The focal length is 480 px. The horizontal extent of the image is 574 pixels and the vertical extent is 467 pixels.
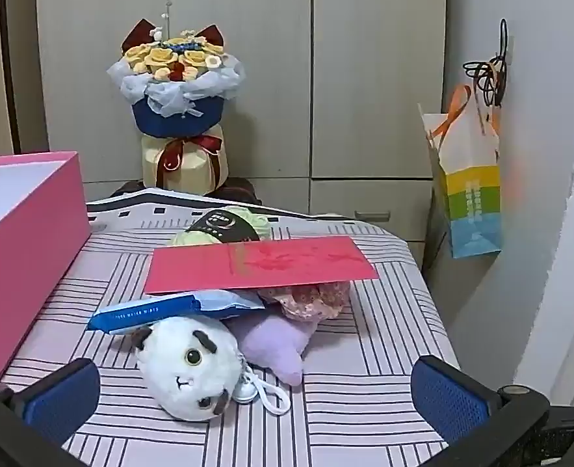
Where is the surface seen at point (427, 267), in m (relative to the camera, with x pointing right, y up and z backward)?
(0.431, -0.102, -1.440)

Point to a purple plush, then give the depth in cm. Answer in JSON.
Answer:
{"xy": [277, 345], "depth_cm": 36.3}

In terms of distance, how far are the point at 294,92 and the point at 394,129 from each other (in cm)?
27.7

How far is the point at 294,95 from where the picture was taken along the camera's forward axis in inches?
46.54

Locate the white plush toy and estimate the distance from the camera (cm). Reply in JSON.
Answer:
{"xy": [189, 368], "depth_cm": 29.6}

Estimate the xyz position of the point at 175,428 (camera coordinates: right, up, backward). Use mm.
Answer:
(-77, -137, -315)

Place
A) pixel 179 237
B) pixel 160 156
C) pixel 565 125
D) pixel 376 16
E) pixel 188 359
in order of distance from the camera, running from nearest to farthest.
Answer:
1. pixel 188 359
2. pixel 179 237
3. pixel 565 125
4. pixel 160 156
5. pixel 376 16

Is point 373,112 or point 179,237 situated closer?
point 179,237

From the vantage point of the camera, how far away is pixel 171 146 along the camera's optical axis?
1003mm

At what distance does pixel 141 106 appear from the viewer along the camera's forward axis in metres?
0.928

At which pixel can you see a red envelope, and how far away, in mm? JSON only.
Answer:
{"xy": [260, 265], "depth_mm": 386}

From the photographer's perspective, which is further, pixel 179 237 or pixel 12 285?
pixel 179 237

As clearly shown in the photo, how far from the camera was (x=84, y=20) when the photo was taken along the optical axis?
1.055m

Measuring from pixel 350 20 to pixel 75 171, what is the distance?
33.30 inches

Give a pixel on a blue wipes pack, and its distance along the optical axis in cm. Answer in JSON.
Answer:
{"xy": [163, 309], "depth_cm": 32.5}

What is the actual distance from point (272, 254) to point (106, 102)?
937mm

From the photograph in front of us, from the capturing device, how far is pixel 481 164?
0.819 metres

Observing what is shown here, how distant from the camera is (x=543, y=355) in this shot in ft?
2.406

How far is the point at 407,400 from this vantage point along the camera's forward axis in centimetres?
35.2

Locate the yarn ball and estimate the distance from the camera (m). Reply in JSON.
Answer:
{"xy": [225, 223], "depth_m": 0.455}

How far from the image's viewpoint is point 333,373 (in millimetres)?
380

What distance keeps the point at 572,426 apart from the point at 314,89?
1.171m
